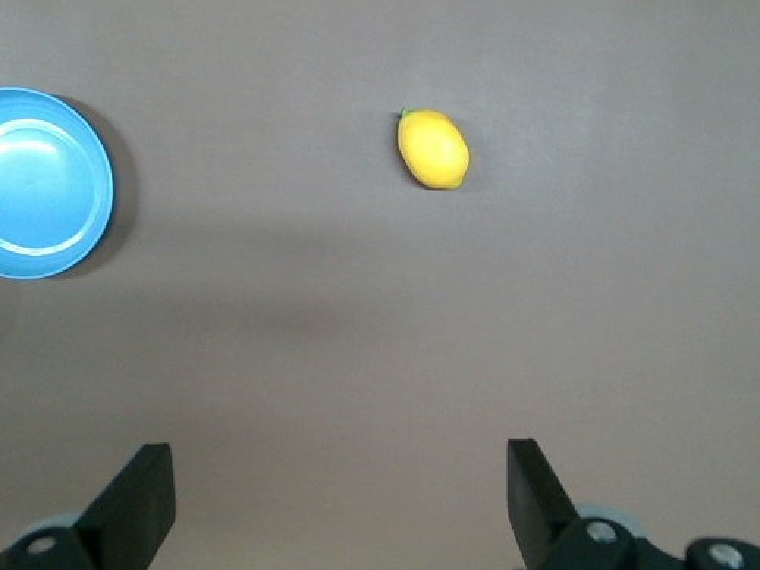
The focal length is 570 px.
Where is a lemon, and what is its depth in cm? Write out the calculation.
Location: (433, 150)
Endpoints: (433, 110), (433, 188)
Size in pixels = 188 − 110 = 78 px
Actual size ≈ 7.5 cm
Distance = focal length × actual size ÷ size in pixels = 570 × 7.5 ÷ 78 = 54.8 cm
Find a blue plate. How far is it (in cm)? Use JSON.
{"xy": [16, 181], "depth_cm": 59.3}
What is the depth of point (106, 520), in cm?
11.4
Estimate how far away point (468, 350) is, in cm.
62.1
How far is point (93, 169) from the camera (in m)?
0.59
